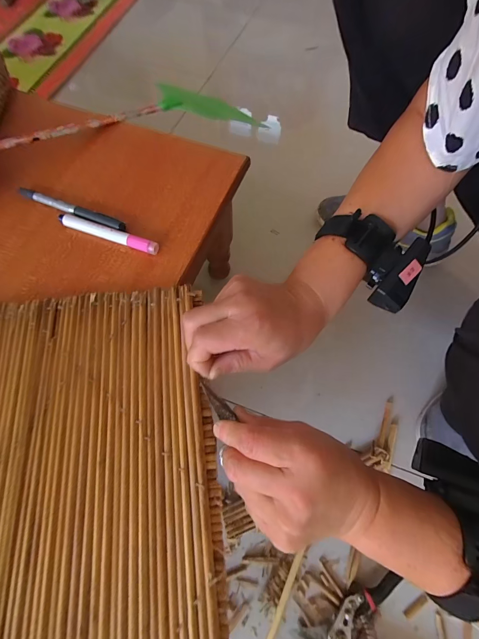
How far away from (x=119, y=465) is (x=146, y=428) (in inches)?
1.25

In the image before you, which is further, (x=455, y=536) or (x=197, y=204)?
(x=197, y=204)

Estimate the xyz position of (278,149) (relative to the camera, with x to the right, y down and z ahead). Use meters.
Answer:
(0.101, -0.437, 0.765)

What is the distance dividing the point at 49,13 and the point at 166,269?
1.179m

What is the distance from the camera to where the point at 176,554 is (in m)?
0.211

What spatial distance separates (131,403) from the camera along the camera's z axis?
0.801 feet

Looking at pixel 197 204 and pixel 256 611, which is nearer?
pixel 197 204

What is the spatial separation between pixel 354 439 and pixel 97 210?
19.03 inches

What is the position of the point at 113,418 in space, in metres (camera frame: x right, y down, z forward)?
(-0.101, 0.079, 0.239)

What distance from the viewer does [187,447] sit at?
234 mm

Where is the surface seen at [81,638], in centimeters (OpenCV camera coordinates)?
(-10.1, 20.4, 19.1)

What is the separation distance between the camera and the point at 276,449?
19.7 centimetres

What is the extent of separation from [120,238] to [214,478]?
0.246 metres

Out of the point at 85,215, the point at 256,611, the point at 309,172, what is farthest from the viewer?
the point at 309,172

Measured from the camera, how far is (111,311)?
0.273 meters

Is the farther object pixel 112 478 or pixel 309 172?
pixel 309 172

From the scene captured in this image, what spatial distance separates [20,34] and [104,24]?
26.4cm

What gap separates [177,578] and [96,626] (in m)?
0.055

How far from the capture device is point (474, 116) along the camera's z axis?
0.206 m

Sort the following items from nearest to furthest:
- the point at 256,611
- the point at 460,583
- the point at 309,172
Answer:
the point at 460,583 < the point at 256,611 < the point at 309,172

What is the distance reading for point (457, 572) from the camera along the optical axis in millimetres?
196

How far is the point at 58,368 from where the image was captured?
252mm

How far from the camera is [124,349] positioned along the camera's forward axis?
0.859ft
